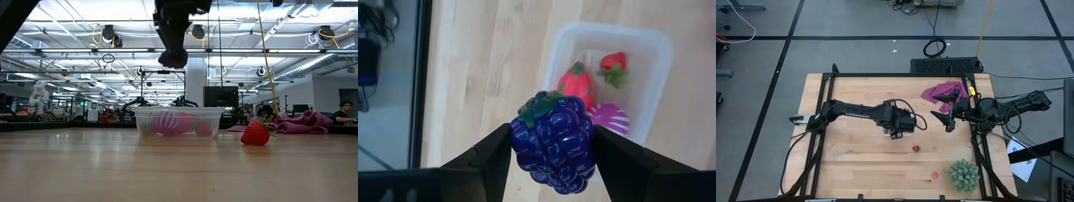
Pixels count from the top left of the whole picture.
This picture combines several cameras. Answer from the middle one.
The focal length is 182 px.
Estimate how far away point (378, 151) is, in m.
2.159
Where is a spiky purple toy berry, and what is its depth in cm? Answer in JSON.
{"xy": [554, 143], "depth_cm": 9.0}
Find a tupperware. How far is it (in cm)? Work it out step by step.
Location: (649, 50)
Edge pixels: (550, 53), (662, 92)
Size in pixels = √((662 − 550)² + (92 − 53)²) = 119 px
Physical size ≈ 14.4 cm
Distance = focal length × physical size ÷ size in pixels = 182 × 14.4 ÷ 119 = 22.0 cm
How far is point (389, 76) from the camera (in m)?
1.918
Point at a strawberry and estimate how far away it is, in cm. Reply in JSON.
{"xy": [614, 66], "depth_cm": 20.5}
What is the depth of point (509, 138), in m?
0.093
